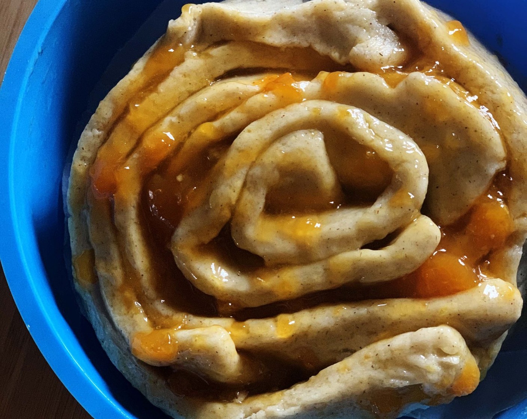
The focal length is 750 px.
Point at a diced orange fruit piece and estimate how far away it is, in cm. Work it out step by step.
Pixel: (444, 276)
Edge pixels: (417, 281), (474, 271)
Span in pixels = √((474 − 417)² + (281 − 271)²) = 58 px
Real span ≈ 2.7 cm
Depth = focal length × real span / span in pixels = 750 × 2.7 / 58 = 34.9 cm
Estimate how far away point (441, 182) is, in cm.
36.1
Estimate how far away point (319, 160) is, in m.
0.35
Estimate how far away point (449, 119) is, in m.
0.35
